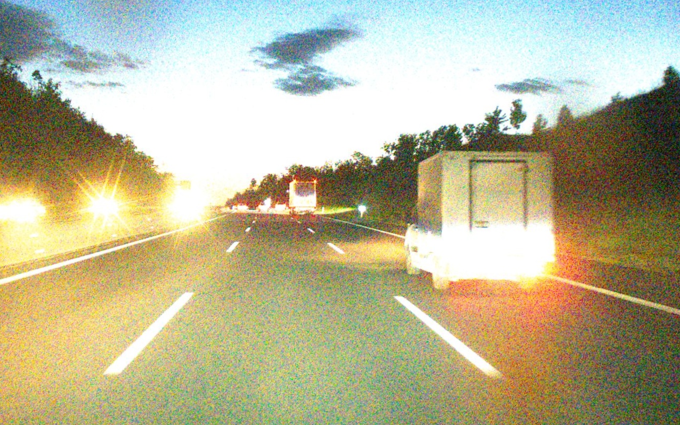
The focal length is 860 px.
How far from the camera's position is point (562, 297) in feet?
46.0

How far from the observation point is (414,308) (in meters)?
12.3

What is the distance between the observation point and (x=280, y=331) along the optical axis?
9.91 metres

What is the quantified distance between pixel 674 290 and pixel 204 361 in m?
10.2

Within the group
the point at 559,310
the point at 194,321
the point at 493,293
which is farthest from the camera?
the point at 493,293

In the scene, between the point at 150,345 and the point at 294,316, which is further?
the point at 294,316

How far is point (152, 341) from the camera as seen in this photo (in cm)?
933

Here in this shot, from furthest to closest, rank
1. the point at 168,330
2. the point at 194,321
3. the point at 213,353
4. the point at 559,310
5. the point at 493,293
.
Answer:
1. the point at 493,293
2. the point at 559,310
3. the point at 194,321
4. the point at 168,330
5. the point at 213,353

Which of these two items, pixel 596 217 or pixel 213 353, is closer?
pixel 213 353

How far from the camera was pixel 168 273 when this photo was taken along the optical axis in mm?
17772

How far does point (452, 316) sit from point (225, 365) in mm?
4280

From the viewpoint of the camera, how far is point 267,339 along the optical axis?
9406mm

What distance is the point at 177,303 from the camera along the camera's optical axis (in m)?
12.6

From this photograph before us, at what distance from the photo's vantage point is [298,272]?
18485 mm

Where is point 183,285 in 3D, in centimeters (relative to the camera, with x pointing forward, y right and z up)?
(1506, -278, -124)

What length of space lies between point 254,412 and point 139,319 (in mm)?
4962

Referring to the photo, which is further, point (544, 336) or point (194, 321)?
point (194, 321)

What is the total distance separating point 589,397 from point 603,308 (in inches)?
235

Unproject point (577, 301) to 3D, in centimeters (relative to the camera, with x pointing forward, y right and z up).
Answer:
(1354, 369, -131)

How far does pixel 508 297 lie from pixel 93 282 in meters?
7.39

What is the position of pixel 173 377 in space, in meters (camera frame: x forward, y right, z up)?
(7.39, -1.45, -1.37)

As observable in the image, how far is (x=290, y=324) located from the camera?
1072 centimetres

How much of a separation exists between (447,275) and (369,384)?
7625 mm
